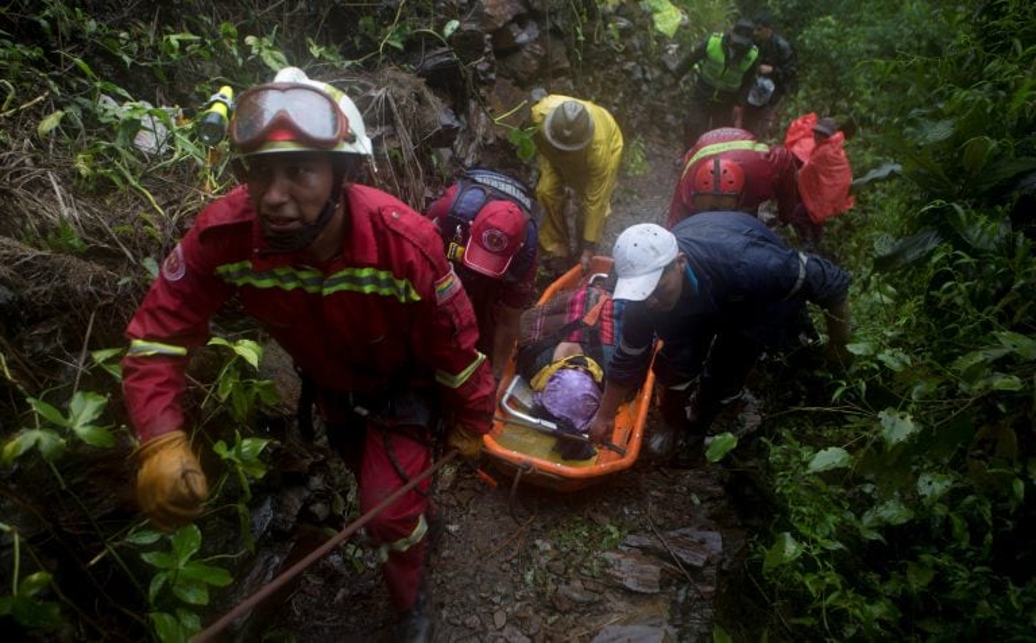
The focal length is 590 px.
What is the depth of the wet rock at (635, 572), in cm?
292.2
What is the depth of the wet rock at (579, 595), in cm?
285.0
